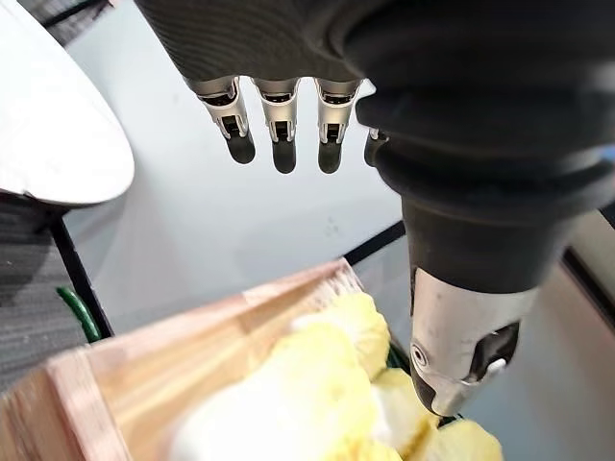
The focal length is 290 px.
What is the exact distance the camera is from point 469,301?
77 millimetres

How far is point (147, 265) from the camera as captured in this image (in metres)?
0.847

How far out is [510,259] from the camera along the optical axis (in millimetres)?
66

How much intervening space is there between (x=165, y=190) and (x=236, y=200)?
223mm

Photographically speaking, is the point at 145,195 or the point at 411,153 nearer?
the point at 411,153

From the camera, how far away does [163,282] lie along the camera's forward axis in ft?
2.735

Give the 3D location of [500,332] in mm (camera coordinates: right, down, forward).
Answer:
(51, 26, 81)

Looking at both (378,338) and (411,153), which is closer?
(411,153)

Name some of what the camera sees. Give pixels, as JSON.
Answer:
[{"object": "cabbages", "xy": [308, 385]}]

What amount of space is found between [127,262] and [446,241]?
99.1cm

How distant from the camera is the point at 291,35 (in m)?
0.069

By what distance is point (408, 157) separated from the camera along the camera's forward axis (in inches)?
2.59

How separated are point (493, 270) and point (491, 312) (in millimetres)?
15

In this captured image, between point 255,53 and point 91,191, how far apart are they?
748mm

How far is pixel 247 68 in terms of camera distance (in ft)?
0.279

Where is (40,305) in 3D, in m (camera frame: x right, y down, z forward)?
(-0.769, 0.185, 0.809)

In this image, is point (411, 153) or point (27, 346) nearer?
point (411, 153)

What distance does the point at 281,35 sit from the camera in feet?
0.227
